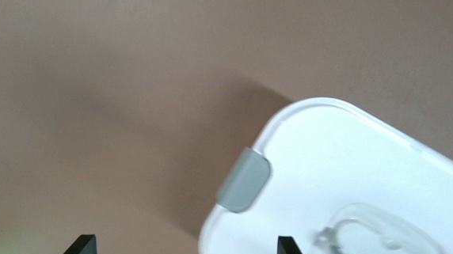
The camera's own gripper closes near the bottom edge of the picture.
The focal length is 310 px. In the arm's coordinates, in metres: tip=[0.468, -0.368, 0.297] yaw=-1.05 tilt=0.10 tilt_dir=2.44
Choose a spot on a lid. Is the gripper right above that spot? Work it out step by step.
Lid: pixel (329, 178)
Spot straight below the gripper: (218, 152)
Gap right in the image ~ 0.117 m
Gap up in the image ~ 0.001 m
Image right, in the arm's axes = (cos(yaw), sin(yaw)) = (cos(-1.05), sin(-1.05)) = (0.498, -0.867)
Image up, in the arm's axes = (-sin(yaw), cos(yaw)) = (0.867, 0.498)
Move = gap right * image right + gap up * image up = 0.117 * (0.498, -0.867) + 0.001 * (0.867, 0.498) = (0.059, -0.101) m
Goal = tip + move = (0.468, -0.368) + (0.059, -0.101) = (0.527, -0.469) m
Length of the move = sqrt(0.059**2 + (-0.101)**2) = 0.117 m
Lined up (within 0.02 m)? 0.117 >= 0.02, so no
